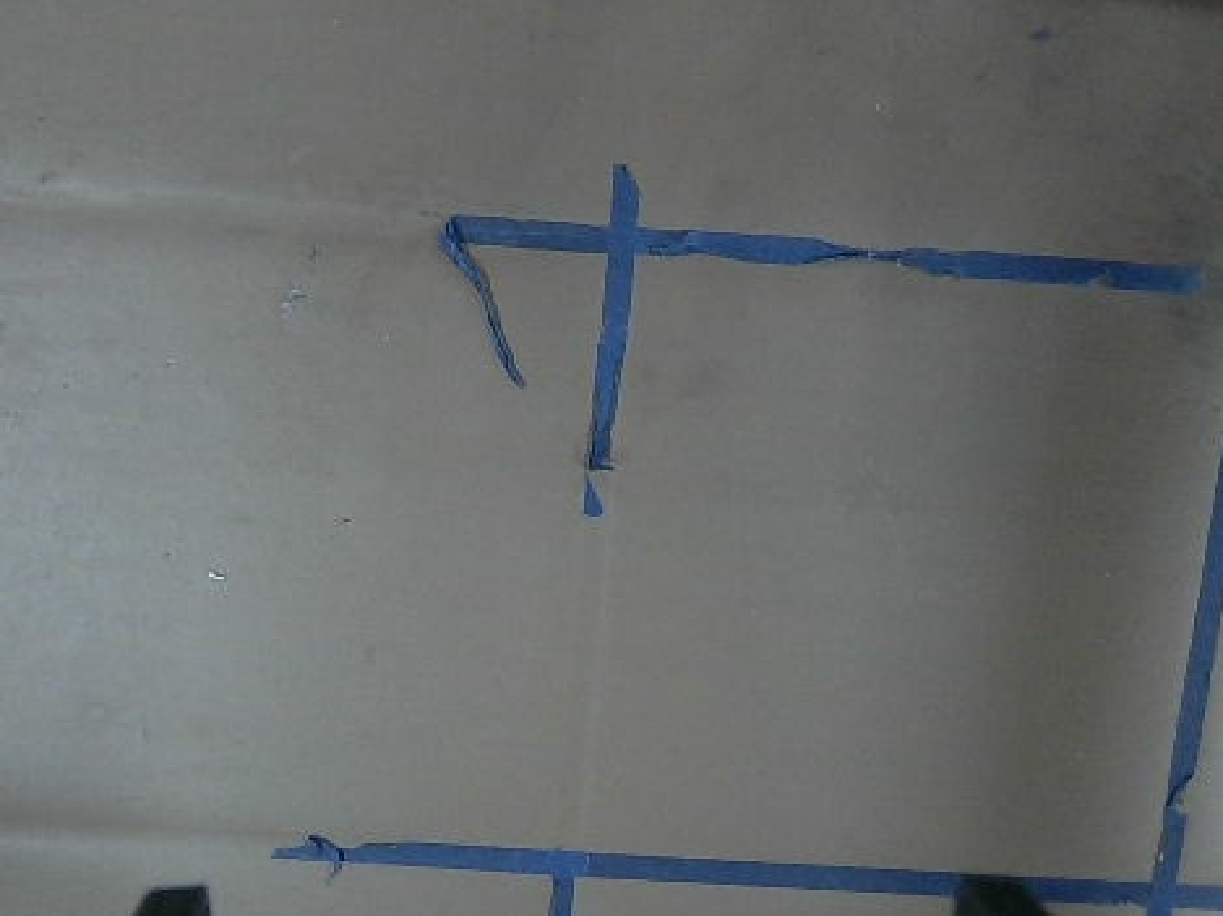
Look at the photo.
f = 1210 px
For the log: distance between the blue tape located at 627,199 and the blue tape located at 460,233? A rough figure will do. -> Just about 0.06 m.
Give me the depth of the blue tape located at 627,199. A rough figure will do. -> The camera is 0.44 m from the blue tape located at 627,199.
